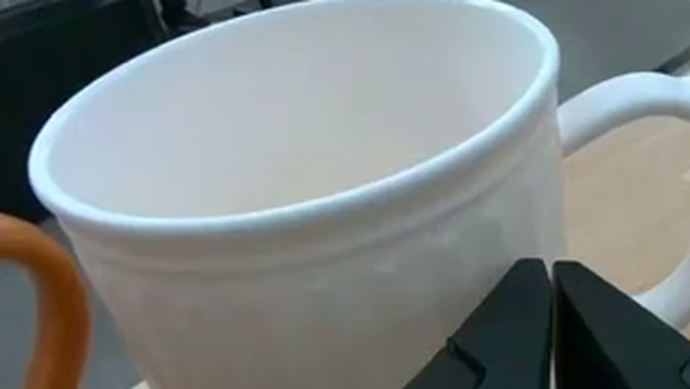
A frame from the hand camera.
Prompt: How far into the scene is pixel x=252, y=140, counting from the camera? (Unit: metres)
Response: approximately 0.157 m

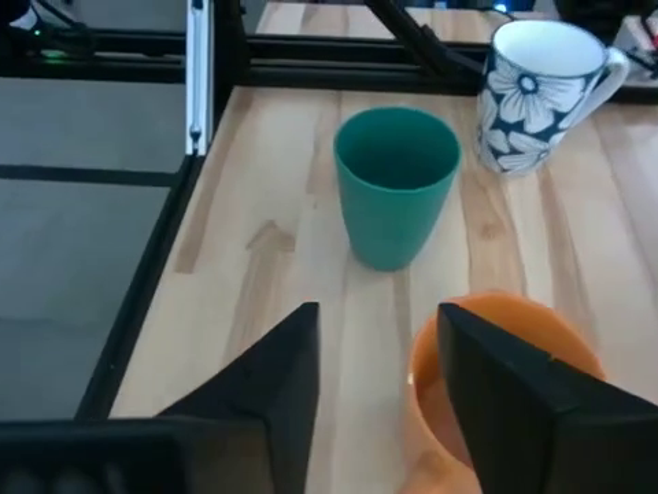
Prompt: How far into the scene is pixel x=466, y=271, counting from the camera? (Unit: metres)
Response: approximately 0.334 m

